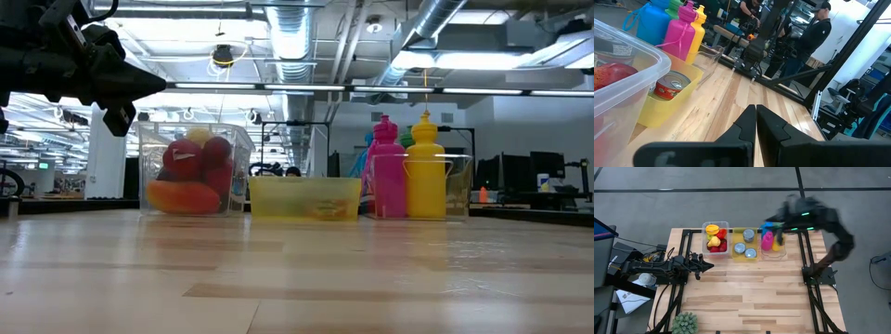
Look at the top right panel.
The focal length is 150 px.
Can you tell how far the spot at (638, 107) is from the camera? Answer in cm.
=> 17.3
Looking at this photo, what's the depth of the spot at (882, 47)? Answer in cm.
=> 389.5
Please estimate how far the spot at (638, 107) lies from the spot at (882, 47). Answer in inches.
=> 212.6
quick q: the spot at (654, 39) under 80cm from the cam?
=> yep
